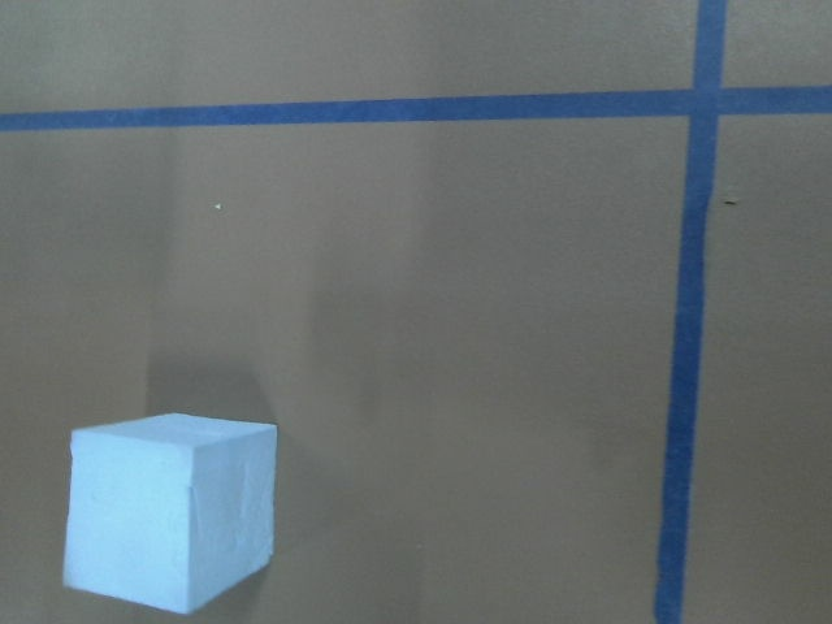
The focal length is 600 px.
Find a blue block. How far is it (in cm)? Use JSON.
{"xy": [172, 520], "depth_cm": 22.0}
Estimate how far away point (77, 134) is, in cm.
32.0
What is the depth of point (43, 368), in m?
0.320
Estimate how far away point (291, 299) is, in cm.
27.7
